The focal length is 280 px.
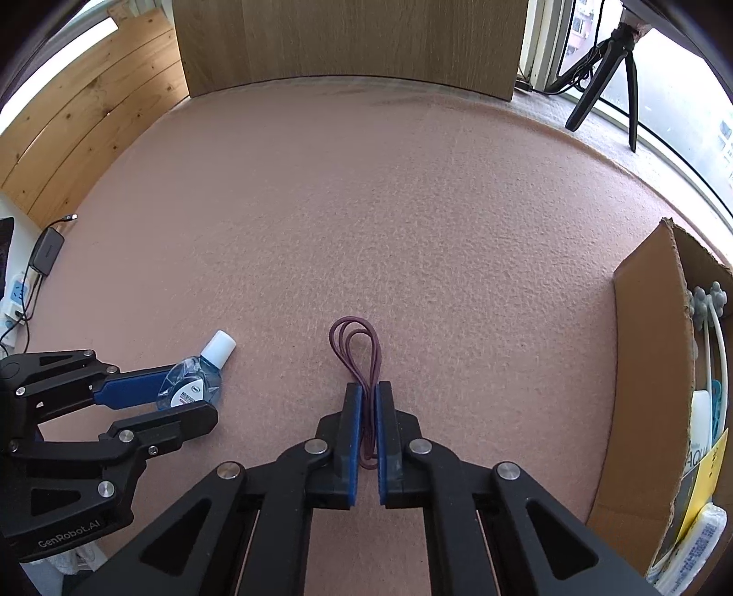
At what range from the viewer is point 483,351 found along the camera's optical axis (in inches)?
4.80

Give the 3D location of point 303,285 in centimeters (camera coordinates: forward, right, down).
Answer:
(14.2, -3.3, -1.6)

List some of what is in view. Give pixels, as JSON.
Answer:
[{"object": "doubled elastic band", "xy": [355, 349]}]

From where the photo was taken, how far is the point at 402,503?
6.6cm

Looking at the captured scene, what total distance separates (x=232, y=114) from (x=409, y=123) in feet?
0.699

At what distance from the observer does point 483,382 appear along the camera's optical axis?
117 mm

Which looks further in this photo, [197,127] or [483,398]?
[197,127]

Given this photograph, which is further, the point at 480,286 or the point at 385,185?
the point at 385,185

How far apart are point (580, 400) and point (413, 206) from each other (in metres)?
0.142

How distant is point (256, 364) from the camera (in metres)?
0.128

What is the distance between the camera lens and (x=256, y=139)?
205 mm

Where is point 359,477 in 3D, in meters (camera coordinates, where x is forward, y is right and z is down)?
(0.106, -0.003, 0.067)

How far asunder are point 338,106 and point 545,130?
0.671 ft

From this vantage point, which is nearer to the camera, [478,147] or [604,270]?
[604,270]

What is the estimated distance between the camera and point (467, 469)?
7.2 centimetres

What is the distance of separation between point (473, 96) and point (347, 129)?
0.511 ft

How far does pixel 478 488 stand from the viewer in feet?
0.213

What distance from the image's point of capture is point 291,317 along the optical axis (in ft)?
0.444
